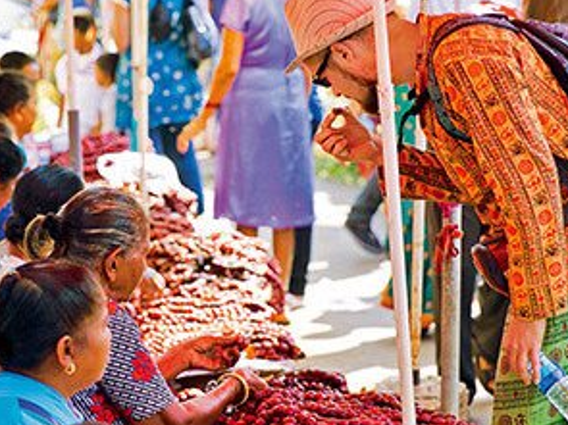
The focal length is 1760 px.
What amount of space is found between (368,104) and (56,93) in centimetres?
1120

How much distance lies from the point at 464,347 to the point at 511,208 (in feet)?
12.8

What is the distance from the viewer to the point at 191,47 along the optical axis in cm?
1051

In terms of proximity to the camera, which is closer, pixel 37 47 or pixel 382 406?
pixel 382 406

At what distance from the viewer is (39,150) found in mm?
10447

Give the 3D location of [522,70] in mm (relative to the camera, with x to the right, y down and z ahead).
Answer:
(548, -327, 4084)

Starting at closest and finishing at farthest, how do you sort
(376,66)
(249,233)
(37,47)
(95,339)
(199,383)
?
(95,339) → (376,66) → (199,383) → (249,233) → (37,47)

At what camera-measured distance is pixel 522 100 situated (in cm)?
403

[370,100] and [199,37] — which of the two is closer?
[370,100]

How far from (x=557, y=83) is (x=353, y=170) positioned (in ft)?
37.8

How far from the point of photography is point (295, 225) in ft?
32.3

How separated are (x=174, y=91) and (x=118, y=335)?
240 inches

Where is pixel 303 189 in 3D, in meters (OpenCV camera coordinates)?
(0.11, -0.13, 9.80)

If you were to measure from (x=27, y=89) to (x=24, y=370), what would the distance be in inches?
179

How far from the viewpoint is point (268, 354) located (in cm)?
608

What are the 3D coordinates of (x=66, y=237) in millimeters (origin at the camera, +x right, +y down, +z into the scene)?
(-572, 66, 4607)

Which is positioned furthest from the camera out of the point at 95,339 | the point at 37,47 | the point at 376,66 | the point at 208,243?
the point at 37,47

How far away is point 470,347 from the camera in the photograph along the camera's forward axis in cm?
796

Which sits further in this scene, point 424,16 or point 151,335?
point 151,335

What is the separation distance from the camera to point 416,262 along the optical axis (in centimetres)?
631

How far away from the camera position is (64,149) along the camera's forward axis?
10431mm

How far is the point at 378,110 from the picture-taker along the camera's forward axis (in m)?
4.31

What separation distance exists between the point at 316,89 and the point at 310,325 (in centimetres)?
282
